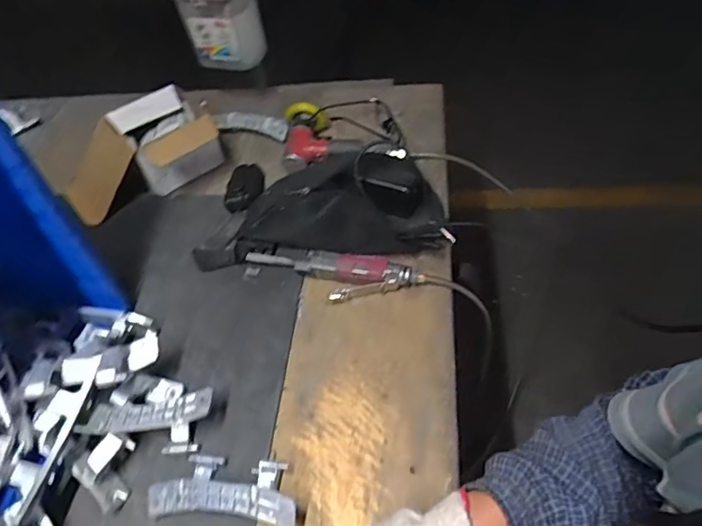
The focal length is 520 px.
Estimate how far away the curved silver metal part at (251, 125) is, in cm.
94.8
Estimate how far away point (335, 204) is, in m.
0.716
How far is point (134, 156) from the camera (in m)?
0.822
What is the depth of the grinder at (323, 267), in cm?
69.1
